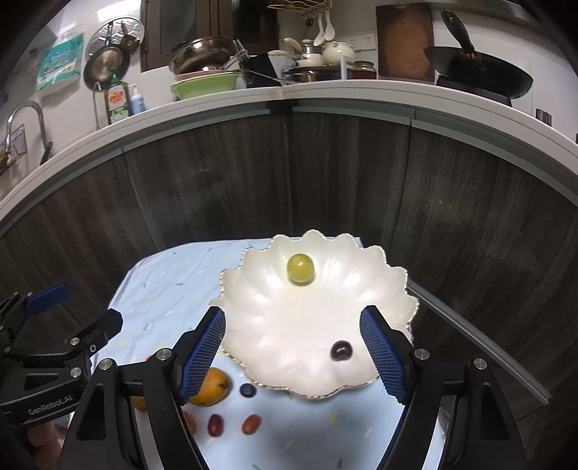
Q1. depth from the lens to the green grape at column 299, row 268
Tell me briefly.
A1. Around 36.6 centimeters.

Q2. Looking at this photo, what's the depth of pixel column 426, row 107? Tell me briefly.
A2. Approximately 23.9 centimeters.

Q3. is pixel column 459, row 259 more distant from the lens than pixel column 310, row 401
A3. Yes.

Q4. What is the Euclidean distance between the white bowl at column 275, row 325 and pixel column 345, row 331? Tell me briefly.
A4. Close to 10.6 centimeters.

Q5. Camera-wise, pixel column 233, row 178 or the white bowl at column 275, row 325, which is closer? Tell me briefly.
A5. Going with the white bowl at column 275, row 325.

